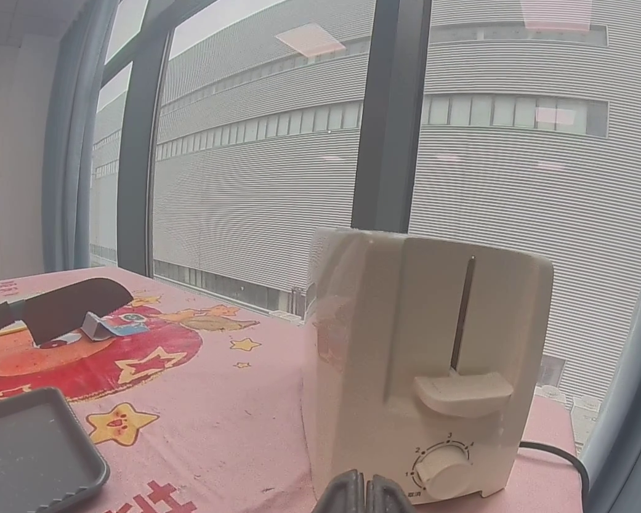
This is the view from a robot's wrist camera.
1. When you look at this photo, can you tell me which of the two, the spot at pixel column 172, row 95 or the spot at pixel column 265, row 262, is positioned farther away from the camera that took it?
the spot at pixel column 172, row 95
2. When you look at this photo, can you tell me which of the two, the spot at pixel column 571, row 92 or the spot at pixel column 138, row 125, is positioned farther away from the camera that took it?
the spot at pixel column 138, row 125
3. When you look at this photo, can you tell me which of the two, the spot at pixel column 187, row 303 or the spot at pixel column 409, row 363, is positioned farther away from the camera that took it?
the spot at pixel column 187, row 303
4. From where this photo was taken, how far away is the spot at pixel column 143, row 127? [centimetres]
162.6 centimetres
